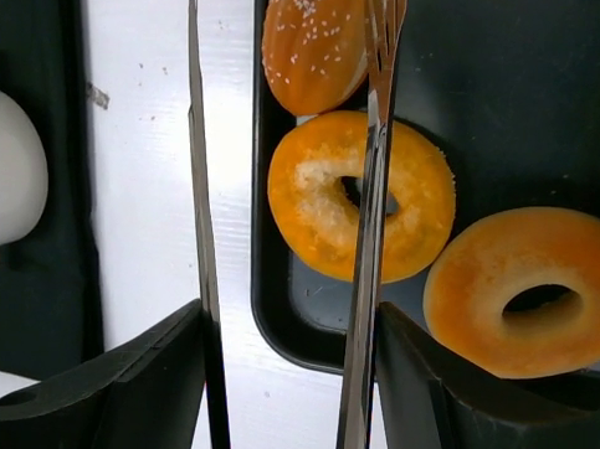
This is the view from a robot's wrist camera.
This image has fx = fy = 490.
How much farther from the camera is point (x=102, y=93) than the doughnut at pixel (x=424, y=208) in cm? 9.3 cm
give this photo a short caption robot gripper over a tray of bread
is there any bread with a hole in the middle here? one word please yes
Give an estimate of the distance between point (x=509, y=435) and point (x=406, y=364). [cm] 5.1 cm
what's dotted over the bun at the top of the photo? it's sprinkled with small pale seeds that look like sesame.
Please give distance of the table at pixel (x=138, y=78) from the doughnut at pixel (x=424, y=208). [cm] 19.7 cm
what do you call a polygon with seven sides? a heptagon
